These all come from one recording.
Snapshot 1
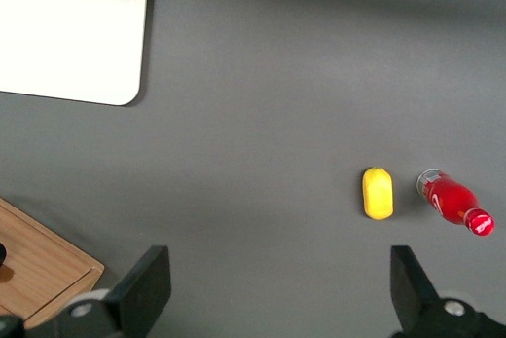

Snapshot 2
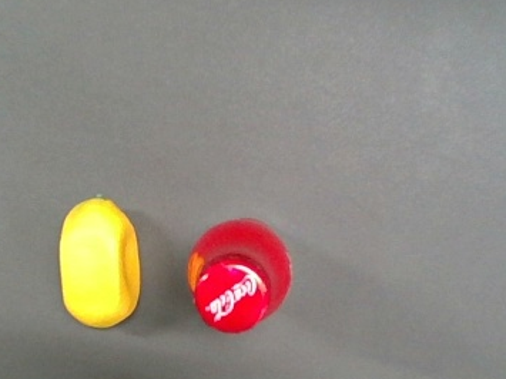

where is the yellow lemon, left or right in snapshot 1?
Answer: right
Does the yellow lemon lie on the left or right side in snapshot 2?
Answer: left
